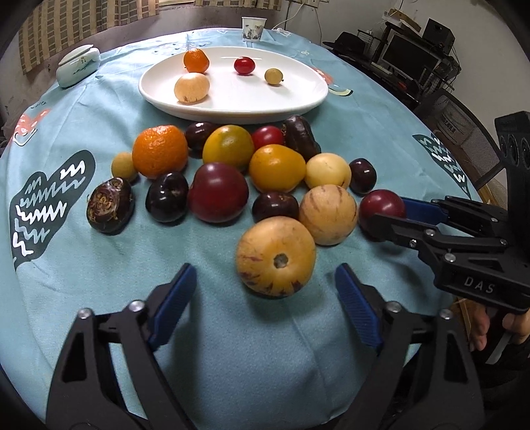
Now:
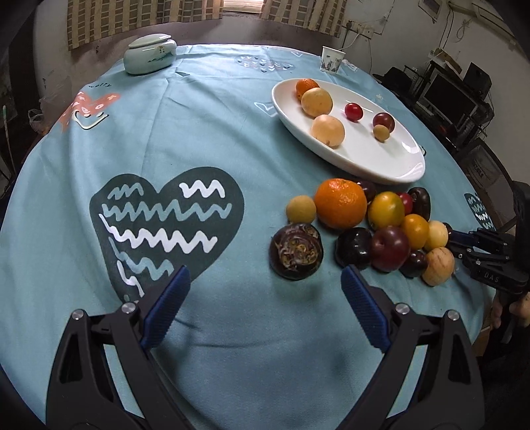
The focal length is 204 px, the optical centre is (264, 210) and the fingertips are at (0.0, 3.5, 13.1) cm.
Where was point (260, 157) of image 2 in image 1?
[120, 132]
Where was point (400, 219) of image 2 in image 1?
[246, 155]
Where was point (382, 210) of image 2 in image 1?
[208, 148]
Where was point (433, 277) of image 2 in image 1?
[310, 229]
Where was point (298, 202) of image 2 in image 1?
[118, 158]
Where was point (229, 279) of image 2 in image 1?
[68, 235]
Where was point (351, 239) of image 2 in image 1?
[157, 185]
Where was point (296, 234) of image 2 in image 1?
[102, 188]
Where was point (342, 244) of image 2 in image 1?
[149, 193]
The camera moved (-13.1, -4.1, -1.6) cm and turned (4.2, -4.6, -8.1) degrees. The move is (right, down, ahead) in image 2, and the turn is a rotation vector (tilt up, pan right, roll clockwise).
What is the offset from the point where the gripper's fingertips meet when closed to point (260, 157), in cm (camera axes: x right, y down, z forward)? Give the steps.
Same point in image 1: (120, 132)
Lens distortion: too large to triangulate
Estimated depth ~ 21.1 cm
Right of the camera = (x - centre x) * depth / focal length = (260 - 264) * 21.1 / 204 = -0.4 cm
Down from the camera = (y - centre y) * depth / focal length = (157 - 210) * 21.1 / 204 = -5.5 cm
Offset = (right, down, depth) - fingertips = (-0.4, -5.5, 21.1) - (0.0, 3.5, 13.1) = (-0.4, -9.0, 8.0) cm
Between the fingers? no
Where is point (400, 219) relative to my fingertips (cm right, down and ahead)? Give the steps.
Same point in image 1: (246, 155)
Lens distortion: too large to triangulate
Estimated depth ~ 16.4 cm
Right of the camera ~ 13.0 cm
Down from the camera ~ 0.9 cm
Offset = (right, down, depth) - fingertips = (13.0, 0.9, 16.4) - (0.0, 3.5, 13.1) = (13.0, -2.6, 3.3) cm
Between the fingers? no
